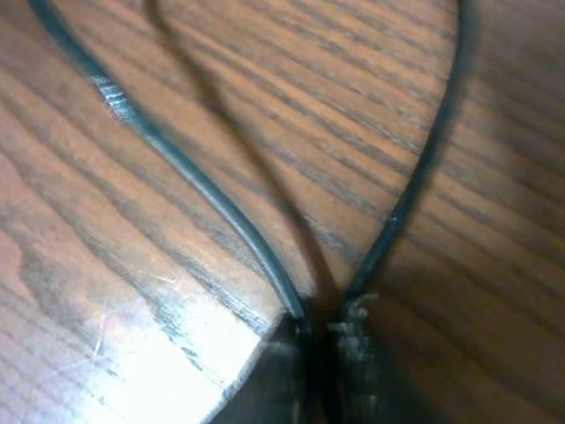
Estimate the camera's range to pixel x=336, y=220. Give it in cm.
About 10.3 centimetres.
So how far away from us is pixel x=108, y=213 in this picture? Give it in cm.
11.6 centimetres from the camera.
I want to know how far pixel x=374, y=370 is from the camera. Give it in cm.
I'd estimate 9.6 centimetres.
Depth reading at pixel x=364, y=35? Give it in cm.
10.8 centimetres, roughly.
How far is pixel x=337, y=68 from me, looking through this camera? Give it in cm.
Around 10.8 centimetres.
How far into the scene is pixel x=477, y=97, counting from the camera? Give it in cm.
Its depth is about 9.9 centimetres.
